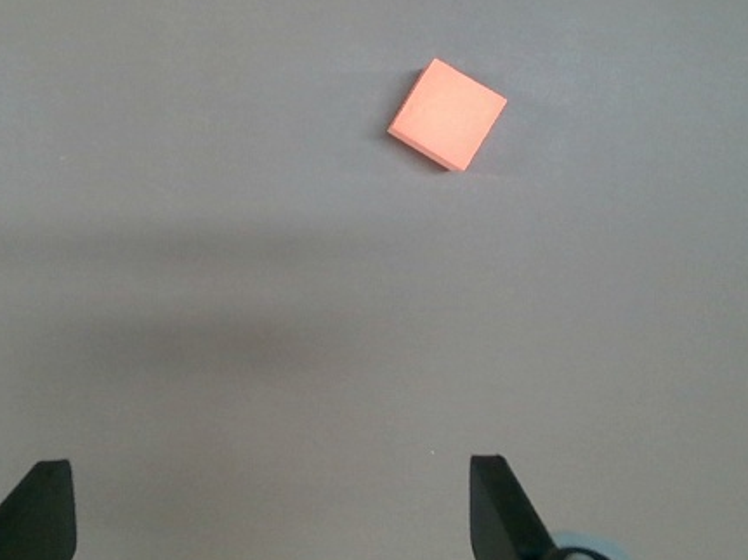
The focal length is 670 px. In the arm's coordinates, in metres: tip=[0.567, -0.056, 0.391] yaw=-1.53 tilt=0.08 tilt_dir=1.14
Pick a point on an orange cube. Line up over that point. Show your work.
Orange cube: pixel (445, 118)
Where the gripper would land: (334, 258)
Gap right in the image ≈ 0.084 m
Gap up in the image ≈ 0.109 m
Image right, in the arm's axes = (cos(yaw), sin(yaw)) = (cos(-1.53), sin(-1.53)) = (0.041, -0.999)
Image up, in the arm's axes = (-sin(yaw), cos(yaw)) = (0.999, 0.041)
Move = gap right · image right + gap up · image up = 0.084 · (0.041, -0.999) + 0.109 · (0.999, 0.041) = (0.112, -0.079) m
Target = tip + move = (0.567, -0.056) + (0.112, -0.079) = (0.679, -0.135) m
Distance to move = √(0.112² + (-0.079)²) = 0.137 m
Lined up to begin with (within 0.02 m)? 0.137 ≥ 0.02, so no
